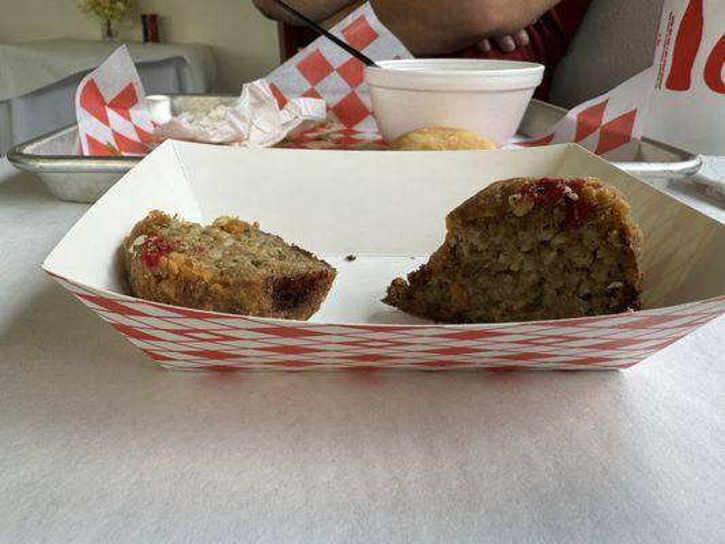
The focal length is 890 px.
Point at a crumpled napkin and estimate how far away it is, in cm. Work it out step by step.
Position in the image: (245, 120)
Edge pixels: (154, 132), (325, 108)
Span in the image = √((325 - 154)² + (132 - 108)²) = 173 px
True span ≈ 8.7 cm
Depth = focal length · true span / span in the image = 890 · 8.7 / 173 = 44.8 cm
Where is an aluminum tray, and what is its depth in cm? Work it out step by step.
Position in the image: (106, 172)
Edge pixels: (8, 155), (694, 155)
Span in the image = 694 - 8 = 686 px
True span ≈ 29.3 cm
Depth = focal length · true span / span in the image = 890 · 29.3 / 686 = 38.0 cm
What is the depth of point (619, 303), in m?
0.269
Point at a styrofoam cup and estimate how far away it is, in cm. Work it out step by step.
Position in the image: (452, 94)
Edge pixels: (370, 95), (532, 94)
Span in the image = √((532 - 370)² + (95 - 94)²) = 162 px
True span ≈ 7.9 cm
Depth = focal length · true span / span in the image = 890 · 7.9 / 162 = 43.4 cm
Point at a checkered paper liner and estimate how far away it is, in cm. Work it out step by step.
Position in the image: (113, 109)
Edge pixels: (110, 56), (117, 154)
Span in the image = √((117 - 110)² + (154 - 56)²) = 98 px
True span ≈ 4.9 cm
Depth = focal length · true span / span in the image = 890 · 4.9 / 98 = 44.5 cm
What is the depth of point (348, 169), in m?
0.349
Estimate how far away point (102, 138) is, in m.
0.433
